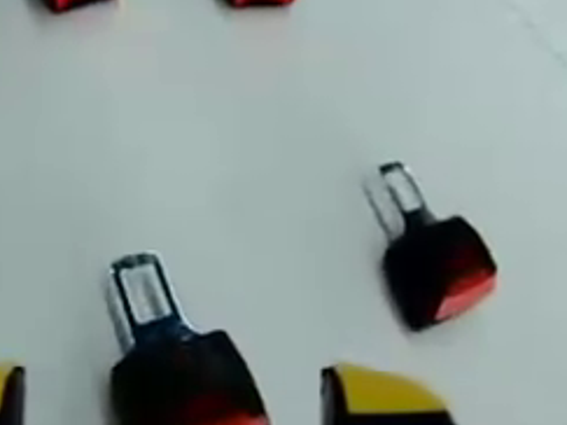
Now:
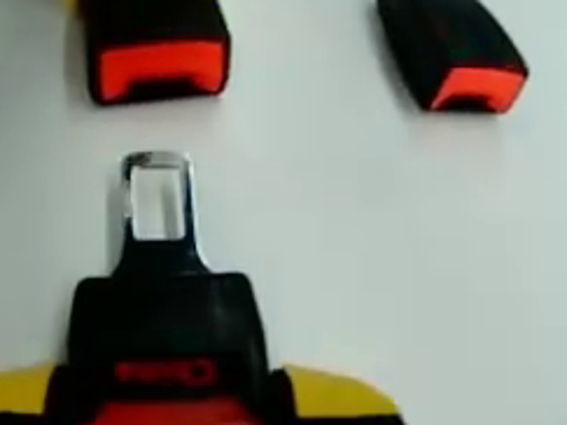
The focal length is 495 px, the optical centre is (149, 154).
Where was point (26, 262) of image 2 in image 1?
[6, 93]
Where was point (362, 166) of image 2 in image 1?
[193, 37]
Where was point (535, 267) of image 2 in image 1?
[319, 84]
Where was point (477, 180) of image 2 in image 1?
[272, 42]
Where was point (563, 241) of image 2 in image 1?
[343, 73]
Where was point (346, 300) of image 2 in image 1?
[187, 97]
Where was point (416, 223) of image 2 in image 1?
[229, 62]
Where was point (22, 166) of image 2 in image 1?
out of view
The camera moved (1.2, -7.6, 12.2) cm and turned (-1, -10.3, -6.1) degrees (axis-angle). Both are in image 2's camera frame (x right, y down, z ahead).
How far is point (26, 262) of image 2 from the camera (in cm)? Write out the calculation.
In image 1: (6, 93)
Lens distortion: small
Without the rotation = (6, 93) rotated by (1, 10.3, 6.1) degrees = (106, 77)
Disparity in y = 77 - 262 = -185 px
Pixels from centre = 77 - 154 = -77 px
Depth = (focal length × move down - pixels from centre × move ahead) / disparity = (495 × (-7.6) - (-77) × 12.2) / (-185) = (-3762 - (-939.4)) / (-185) = -2822.6 / (-185) = 15.3 cm
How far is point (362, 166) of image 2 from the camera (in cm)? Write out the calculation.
In image 1: (193, 37)
Lens distortion: too large to triangulate
Depth ≈ 16.6 cm
